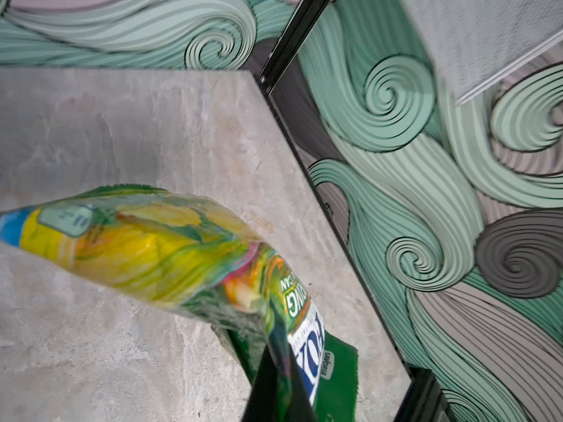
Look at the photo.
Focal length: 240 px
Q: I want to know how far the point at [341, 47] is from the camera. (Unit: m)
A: 0.463 m
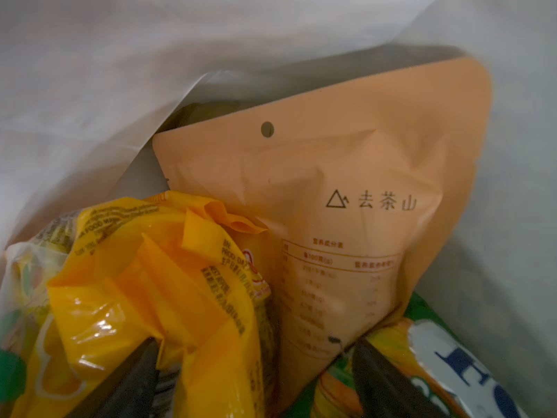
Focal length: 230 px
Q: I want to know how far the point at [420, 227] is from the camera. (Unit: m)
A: 0.106 m
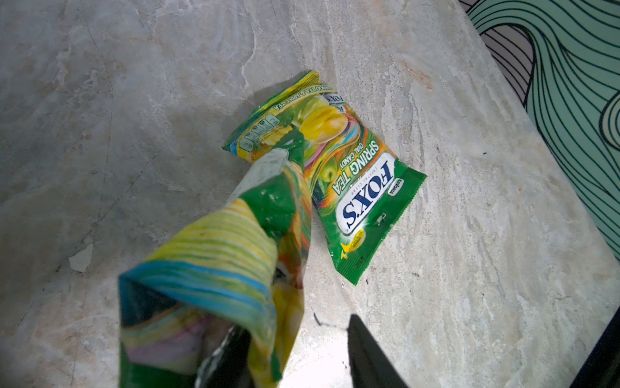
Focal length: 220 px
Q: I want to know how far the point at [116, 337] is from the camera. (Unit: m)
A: 0.170 m
